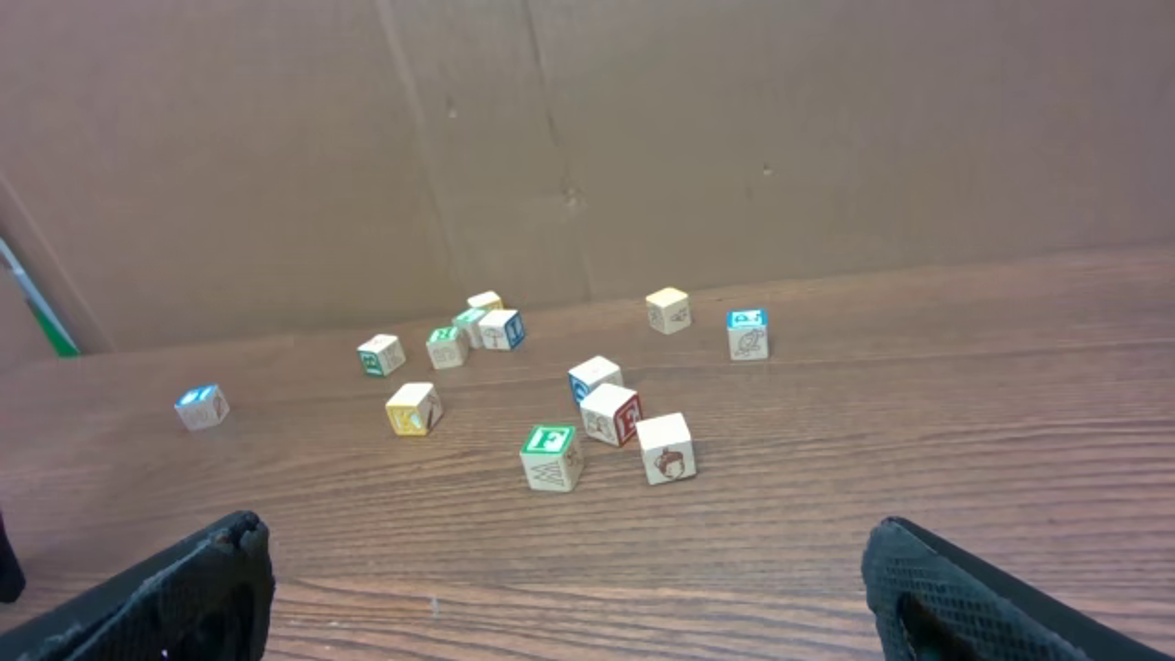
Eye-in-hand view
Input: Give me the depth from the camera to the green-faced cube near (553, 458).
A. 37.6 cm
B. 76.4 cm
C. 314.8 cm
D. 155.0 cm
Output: A
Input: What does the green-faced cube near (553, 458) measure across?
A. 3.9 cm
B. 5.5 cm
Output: A
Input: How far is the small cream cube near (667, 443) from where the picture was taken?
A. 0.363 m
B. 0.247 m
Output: A
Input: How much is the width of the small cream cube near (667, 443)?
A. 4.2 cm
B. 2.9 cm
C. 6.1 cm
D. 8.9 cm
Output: B
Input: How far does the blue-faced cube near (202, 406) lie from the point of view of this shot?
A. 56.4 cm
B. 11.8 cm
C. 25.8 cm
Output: A
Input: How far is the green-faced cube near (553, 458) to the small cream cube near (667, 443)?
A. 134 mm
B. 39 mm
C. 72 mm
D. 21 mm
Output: C
